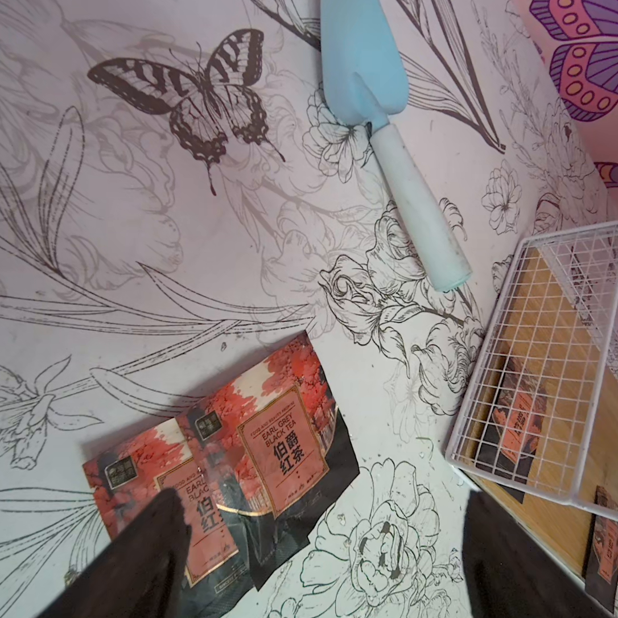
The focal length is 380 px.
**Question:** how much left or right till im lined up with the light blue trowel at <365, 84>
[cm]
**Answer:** 2.4 centimeters right

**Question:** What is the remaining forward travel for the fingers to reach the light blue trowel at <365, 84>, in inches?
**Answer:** roughly 7.9 inches

